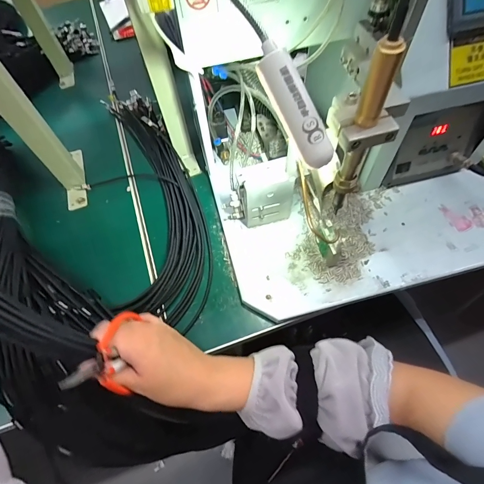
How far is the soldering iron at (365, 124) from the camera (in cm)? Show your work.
Opposite edges: (406, 47), (333, 207)
Physical size across the line of sight ≈ 14.1 cm
Size in the image = √((406 − 333)² + (207 − 47)²) = 176 px
Focal length ≈ 310 px
Depth = focal length × physical size / size in the image = 310 × 14.1 / 176 = 24.8 cm
